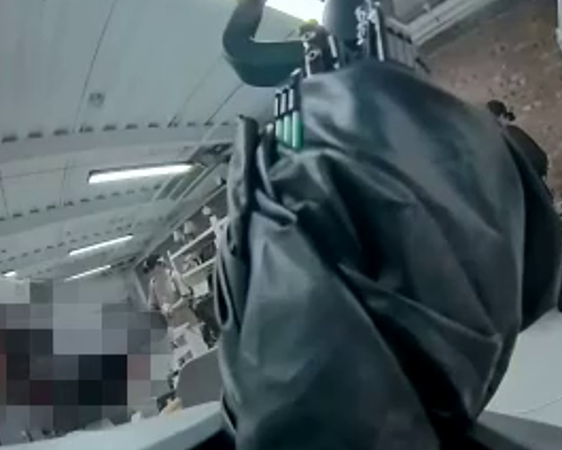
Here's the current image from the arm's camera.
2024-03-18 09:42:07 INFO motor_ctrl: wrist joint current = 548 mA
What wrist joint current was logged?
548 mA
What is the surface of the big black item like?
It is smooth and slightly shiny, with many creases and folds.
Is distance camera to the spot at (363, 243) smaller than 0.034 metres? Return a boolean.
false
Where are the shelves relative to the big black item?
Behind it, to the left
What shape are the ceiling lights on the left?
They are long, thin and straight, like bars.
